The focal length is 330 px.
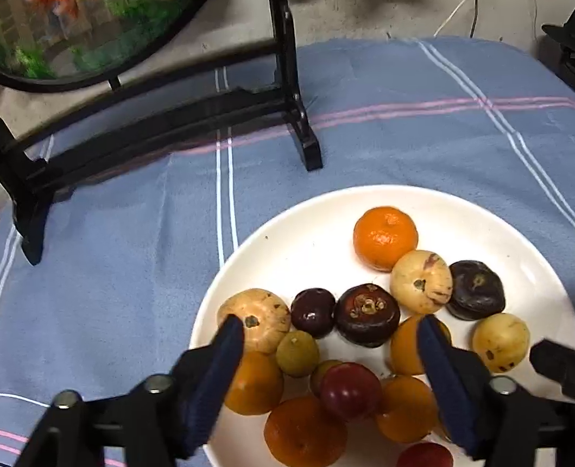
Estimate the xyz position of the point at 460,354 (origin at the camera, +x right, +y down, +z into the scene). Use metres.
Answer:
(0.050, 0.037, 0.085)

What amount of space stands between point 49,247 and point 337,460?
35.5 centimetres

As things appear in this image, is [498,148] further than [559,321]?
Yes

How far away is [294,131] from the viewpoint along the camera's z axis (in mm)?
332

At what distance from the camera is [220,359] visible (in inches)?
3.72

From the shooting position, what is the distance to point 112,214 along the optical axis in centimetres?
31.3

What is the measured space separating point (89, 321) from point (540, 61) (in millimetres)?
1512

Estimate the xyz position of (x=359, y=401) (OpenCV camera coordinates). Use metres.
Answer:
(0.032, 0.080, 0.142)

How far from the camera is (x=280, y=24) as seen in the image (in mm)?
260

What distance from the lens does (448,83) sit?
353 millimetres

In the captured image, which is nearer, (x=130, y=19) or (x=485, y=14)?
(x=130, y=19)

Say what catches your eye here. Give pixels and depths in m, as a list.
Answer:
- bright tangerine [385, 237]: 0.211 m
- blue striped cloth [438, 122]: 0.316 m
- white plate [438, 214]: 0.235 m

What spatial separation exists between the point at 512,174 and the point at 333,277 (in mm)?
203

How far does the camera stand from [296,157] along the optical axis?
33.3 centimetres

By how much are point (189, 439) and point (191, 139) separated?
353 mm

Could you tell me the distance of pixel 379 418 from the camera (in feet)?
0.495

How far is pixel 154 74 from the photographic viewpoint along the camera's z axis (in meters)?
0.276

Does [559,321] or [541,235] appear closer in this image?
[559,321]
